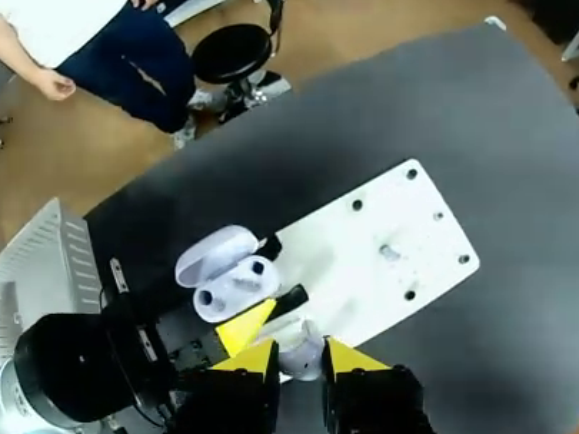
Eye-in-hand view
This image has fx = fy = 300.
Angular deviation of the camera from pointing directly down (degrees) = 18
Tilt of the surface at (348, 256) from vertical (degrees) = 90
